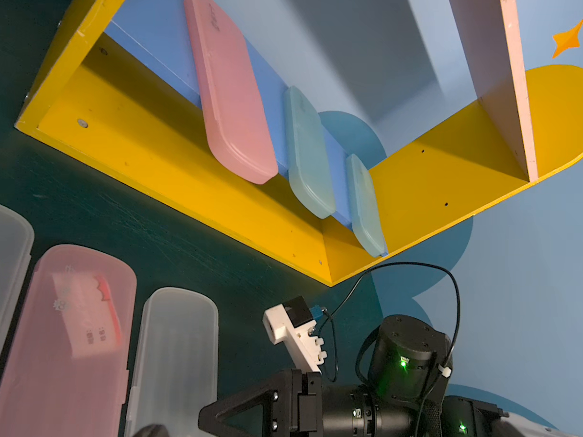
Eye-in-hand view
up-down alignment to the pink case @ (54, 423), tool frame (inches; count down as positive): 4.5
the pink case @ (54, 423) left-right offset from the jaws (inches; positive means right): -7.6
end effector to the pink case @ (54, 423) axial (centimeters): 8.5
